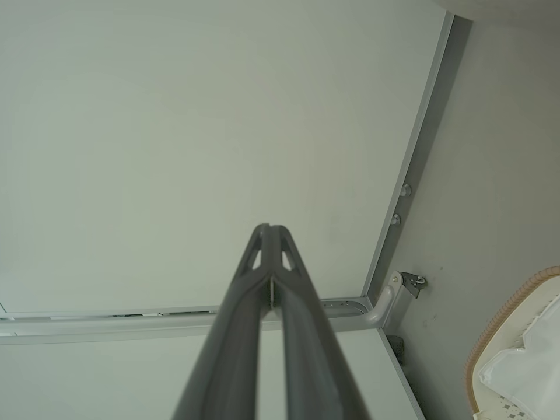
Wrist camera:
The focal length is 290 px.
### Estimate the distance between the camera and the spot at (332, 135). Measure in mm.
~681 mm

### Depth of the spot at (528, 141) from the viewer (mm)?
~503 mm

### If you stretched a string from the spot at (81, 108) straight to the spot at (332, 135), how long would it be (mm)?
~558 mm

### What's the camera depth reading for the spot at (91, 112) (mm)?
~578 mm

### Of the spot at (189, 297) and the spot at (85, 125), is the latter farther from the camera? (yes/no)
No

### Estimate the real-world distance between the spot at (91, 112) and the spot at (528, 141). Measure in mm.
~841 mm

